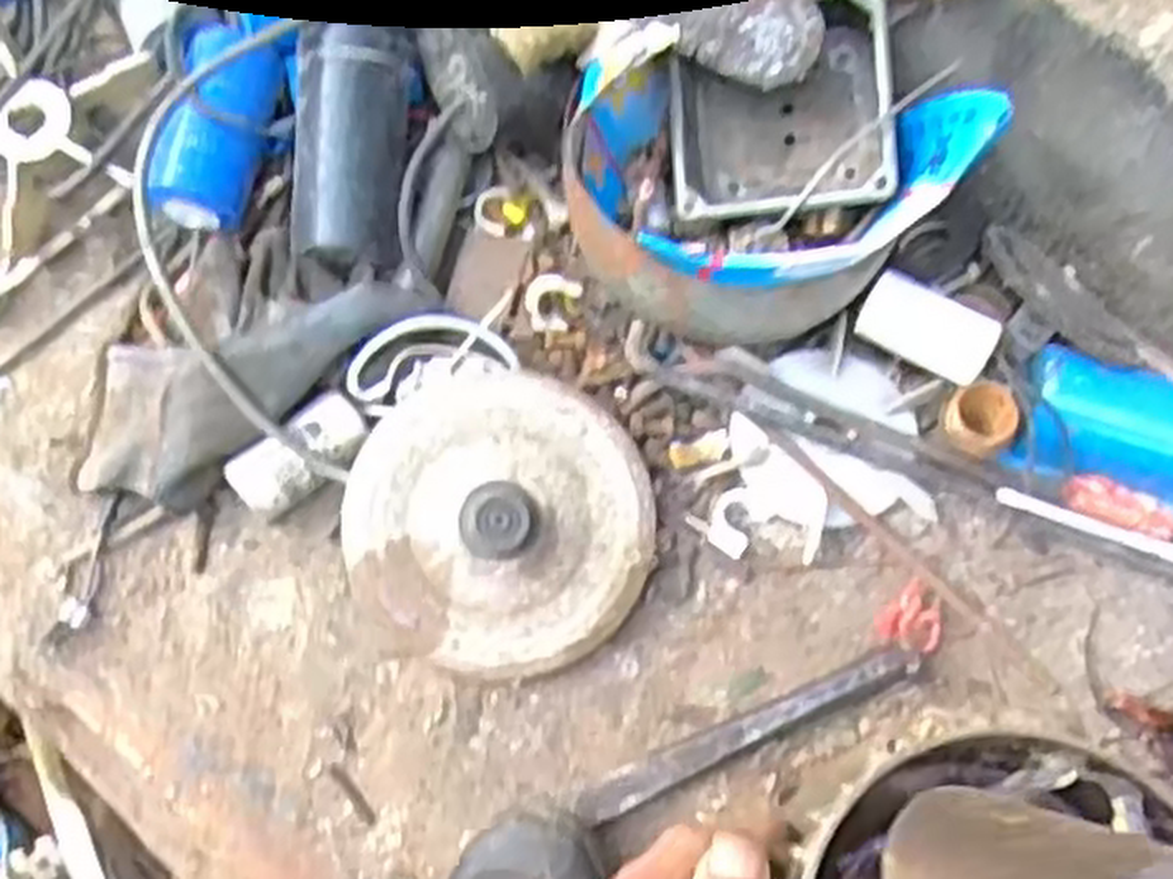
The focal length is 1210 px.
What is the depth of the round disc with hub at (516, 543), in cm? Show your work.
Opposite edges: (340, 524), (656, 524)
Real size ≈ 14.9 cm
Size in the image = 656 − 340 = 316 px
Depth = focal length × real size ÷ size in the image = 1210 × 14.9 ÷ 316 = 57.1 cm
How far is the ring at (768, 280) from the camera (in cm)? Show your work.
Opposite edges: (575, 94), (1005, 131)
Real size ≈ 21.1 cm
Size in the image = √((1005 − 575)² + (131 − 94)²) = 432 px
Depth = focal length × real size ÷ size in the image = 1210 × 21.1 ÷ 432 = 59.1 cm
